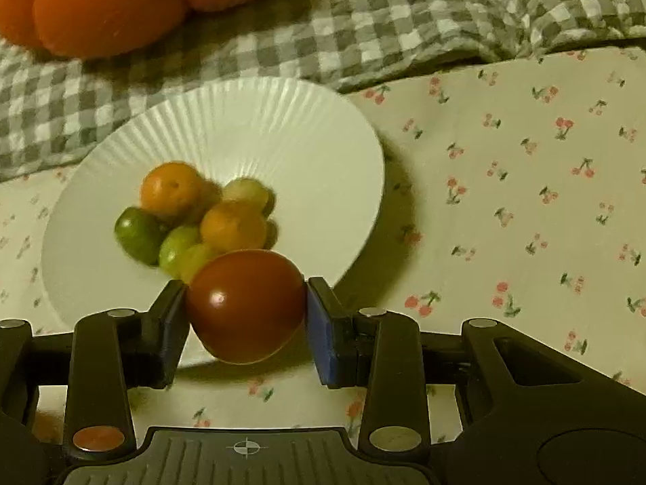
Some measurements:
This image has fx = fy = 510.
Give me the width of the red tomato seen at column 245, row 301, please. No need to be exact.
32 millimetres.
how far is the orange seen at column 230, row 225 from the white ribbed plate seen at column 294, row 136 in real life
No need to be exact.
80 millimetres.
